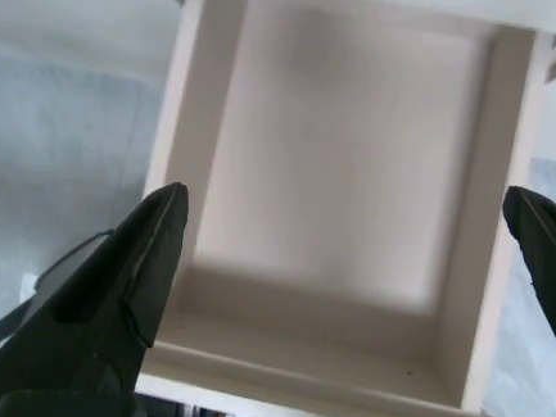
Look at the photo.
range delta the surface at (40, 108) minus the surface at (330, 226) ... 42.1 centimetres
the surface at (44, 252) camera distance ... 97.3 centimetres
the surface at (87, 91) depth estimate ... 95.2 centimetres
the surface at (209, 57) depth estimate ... 47.9 centimetres
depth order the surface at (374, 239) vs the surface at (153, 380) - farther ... the surface at (374, 239)
